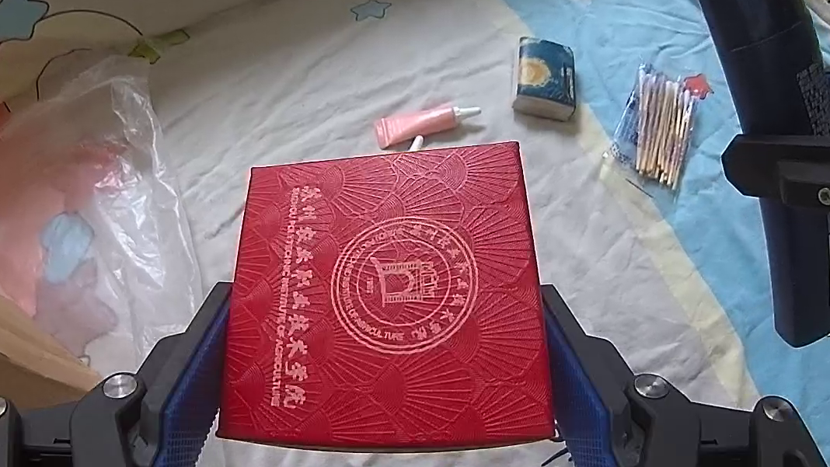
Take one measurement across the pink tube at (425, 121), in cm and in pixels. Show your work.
True size ≈ 7.3 cm
Edges: (376, 136), (475, 107)
Size in the image = √((475 − 376)² + (136 − 107)²) = 103 px
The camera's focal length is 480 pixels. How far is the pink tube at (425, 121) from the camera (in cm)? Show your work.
Distance from the camera = focal length × true size ÷ size in the image = 480 × 7.3 ÷ 103 = 34.0 cm
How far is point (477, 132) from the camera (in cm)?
33.3
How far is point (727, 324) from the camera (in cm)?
23.8
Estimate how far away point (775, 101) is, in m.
0.095
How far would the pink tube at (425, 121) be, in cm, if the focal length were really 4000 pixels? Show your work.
Distance from the camera = focal length × true size ÷ size in the image = 4000 × 7.3 ÷ 103 = 283.5 cm
